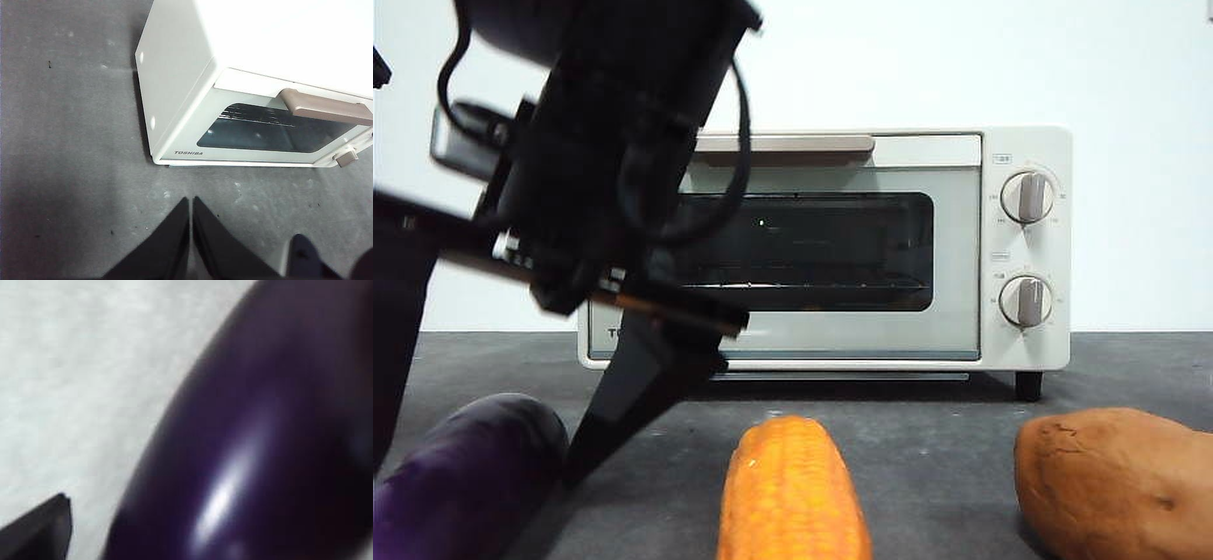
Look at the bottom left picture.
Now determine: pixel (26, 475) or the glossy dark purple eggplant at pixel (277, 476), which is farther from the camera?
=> pixel (26, 475)
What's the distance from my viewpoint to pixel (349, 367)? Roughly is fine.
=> 10 centimeters
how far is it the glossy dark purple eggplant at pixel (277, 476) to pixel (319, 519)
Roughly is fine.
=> 1 centimeter
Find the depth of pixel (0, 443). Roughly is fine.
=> 17 centimeters
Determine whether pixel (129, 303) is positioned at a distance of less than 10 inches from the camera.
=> yes
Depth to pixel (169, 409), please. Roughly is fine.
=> 12 centimeters
